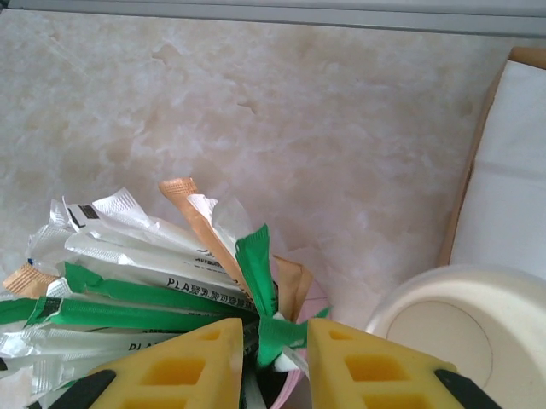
If I drew a straight line from the green wrapper at <260, 273> to pixel <84, 292>, how long would it be?
(A) 2.1 cm
(B) 7.2 cm
(C) 3.9 cm
(D) 1.1 cm
Answer:
B
distance from pixel <206, 201> to pixel <418, 370>?
(A) 8.6 cm
(B) 4.7 cm
(C) 15.7 cm
(D) 2.6 cm
Answer:
A
Compare pixel <418, 370> with the green wrapper at <260, 273>: which one is closer to the camera?
(A) pixel <418, 370>
(B) the green wrapper at <260, 273>
Answer:
A
Pixel <31, 113> from pixel <287, 65>, distance?
(A) 23.3 cm
(B) 38.7 cm
(C) 14.1 cm
(D) 8.5 cm
Answer:
B
